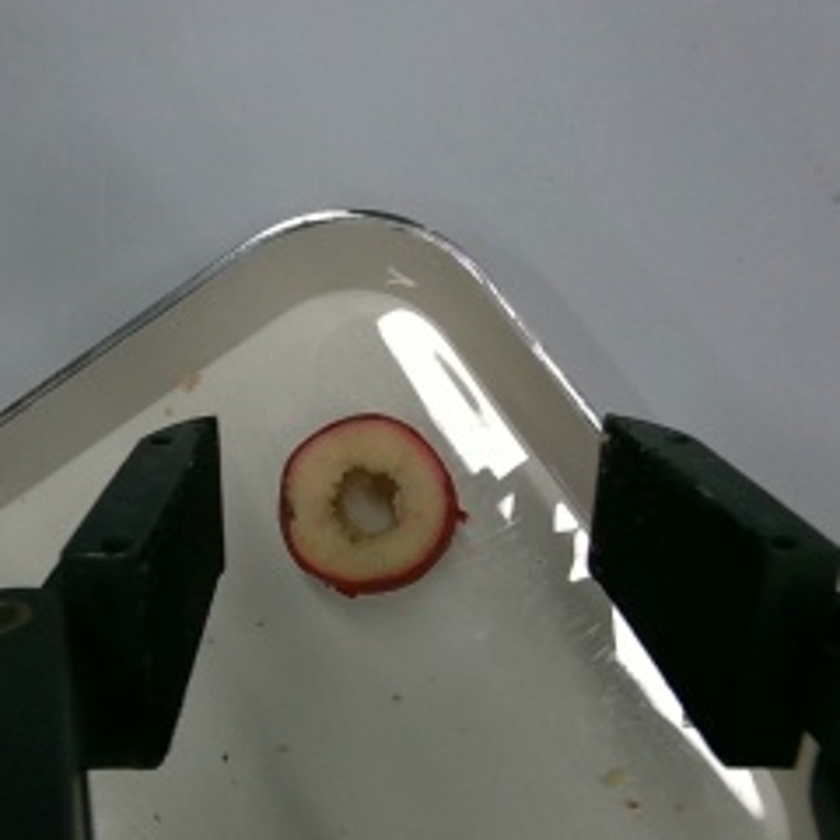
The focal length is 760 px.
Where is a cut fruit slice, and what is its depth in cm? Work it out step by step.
Location: (372, 516)
Edge pixels: (338, 421), (394, 587)
Size in the image = sqrt((394 - 338)^2 + (587 - 421)^2) = 175 px
Actual size: about 2.8 cm
Distance from the camera = focal length * actual size / size in the image = 760 * 2.8 / 175 = 12.2 cm
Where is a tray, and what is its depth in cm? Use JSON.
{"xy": [449, 708], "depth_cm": 13.2}
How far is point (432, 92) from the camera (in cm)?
15.3
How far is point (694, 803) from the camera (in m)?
0.127
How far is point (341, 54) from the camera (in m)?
0.156
